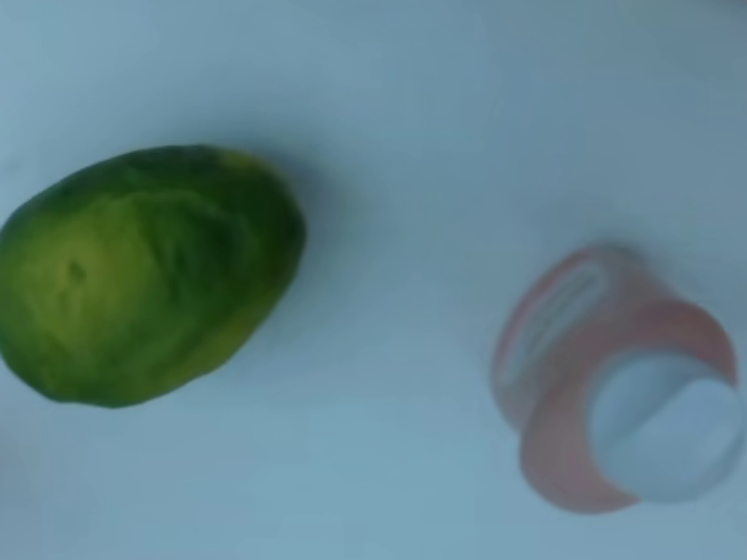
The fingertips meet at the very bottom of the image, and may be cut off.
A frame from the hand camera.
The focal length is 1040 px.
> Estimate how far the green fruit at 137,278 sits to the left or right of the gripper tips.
2.2 in left or so.
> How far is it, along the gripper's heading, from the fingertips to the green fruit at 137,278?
5.1 in more.
